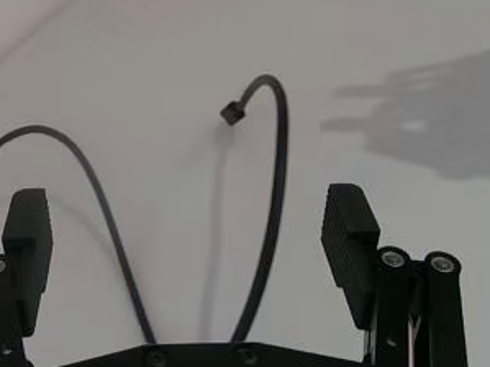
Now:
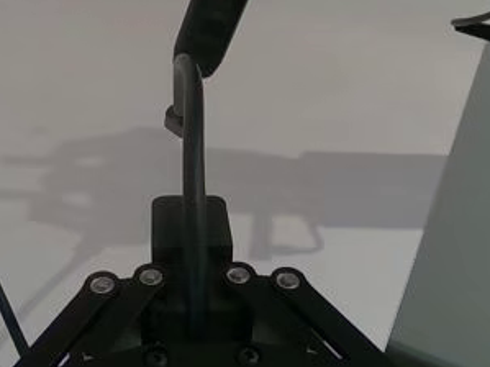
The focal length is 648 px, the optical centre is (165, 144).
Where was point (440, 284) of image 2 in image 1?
out of view
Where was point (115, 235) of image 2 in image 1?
[319, 189]
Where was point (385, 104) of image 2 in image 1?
out of view
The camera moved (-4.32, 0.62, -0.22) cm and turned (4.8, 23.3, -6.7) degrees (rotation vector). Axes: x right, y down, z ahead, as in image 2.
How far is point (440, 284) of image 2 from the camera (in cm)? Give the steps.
Match in image 1: out of view, so can't triangulate
Depth: about 105.7 cm
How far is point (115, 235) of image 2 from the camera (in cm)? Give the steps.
Match in image 1: (319, 189)
Lens distortion: small
Without the rotation = (319, 189) rotated by (-4.8, -23.3, 6.7) degrees = (43, 246)
Disparity in x = 43 - 115 = -72 px
Pixels from centre = 43 - 165 = -122 px
Depth = (focal length * move right - pixels from centre * move ahead) / disparity = (648 * (-4.32) - (-122) * (-0.22)) / (-72) = (-2799.36 - 26.84) / (-72) = -2826.2 / (-72) = 39.3 cm
